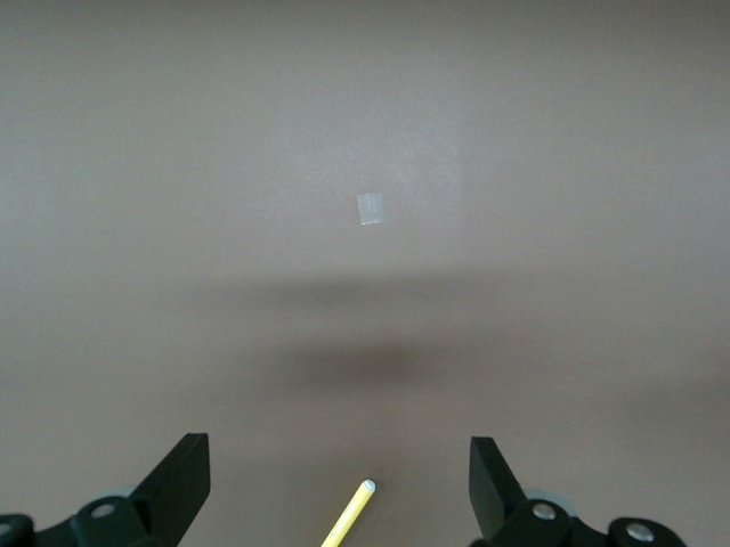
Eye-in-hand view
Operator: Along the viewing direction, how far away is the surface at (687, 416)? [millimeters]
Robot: 474 mm
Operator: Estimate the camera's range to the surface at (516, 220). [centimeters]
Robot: 44.5 cm
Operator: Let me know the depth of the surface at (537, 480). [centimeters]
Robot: 48.7 cm
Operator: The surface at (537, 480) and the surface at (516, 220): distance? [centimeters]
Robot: 28.8 cm
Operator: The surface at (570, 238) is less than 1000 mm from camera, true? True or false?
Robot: True
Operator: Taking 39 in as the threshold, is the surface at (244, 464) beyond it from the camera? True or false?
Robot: False
